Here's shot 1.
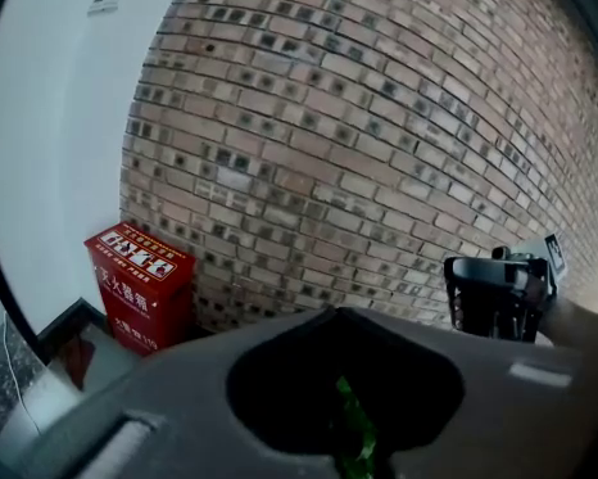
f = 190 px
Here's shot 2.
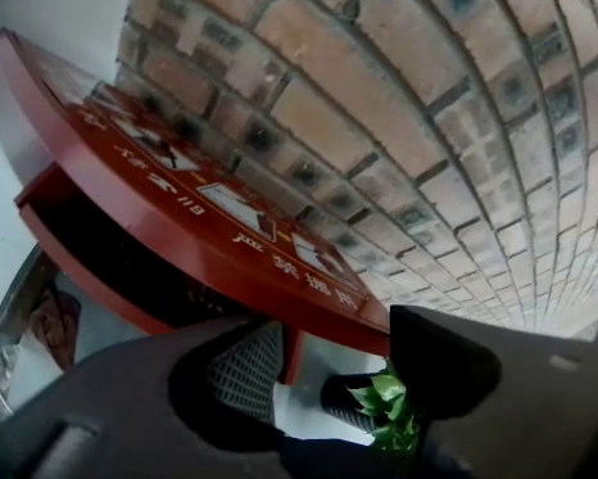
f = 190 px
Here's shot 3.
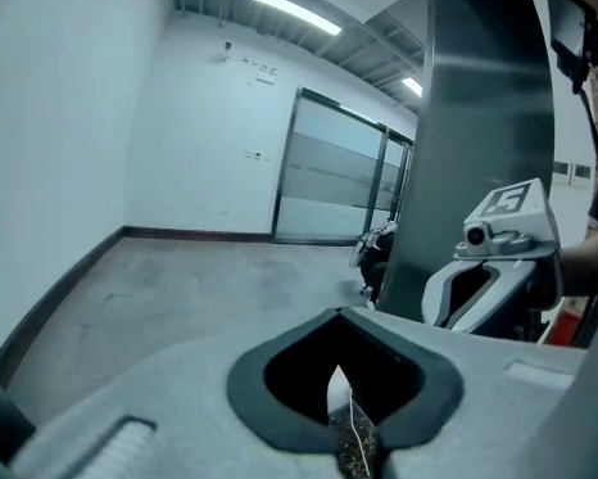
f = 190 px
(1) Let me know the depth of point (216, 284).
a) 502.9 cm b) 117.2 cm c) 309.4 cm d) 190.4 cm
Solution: d
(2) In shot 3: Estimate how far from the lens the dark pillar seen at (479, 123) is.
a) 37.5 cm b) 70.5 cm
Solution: a
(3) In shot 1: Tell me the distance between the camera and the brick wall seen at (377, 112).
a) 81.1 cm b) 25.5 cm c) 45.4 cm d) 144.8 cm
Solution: c
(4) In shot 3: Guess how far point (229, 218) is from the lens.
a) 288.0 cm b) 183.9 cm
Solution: a
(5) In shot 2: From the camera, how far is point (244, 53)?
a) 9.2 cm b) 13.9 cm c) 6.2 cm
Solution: b
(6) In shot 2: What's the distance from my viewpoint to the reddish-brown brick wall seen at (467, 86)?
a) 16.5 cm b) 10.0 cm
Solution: b
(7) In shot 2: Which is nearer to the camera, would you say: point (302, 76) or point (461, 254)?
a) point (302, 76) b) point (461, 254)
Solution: a
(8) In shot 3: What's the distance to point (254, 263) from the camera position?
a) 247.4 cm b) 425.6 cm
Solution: a
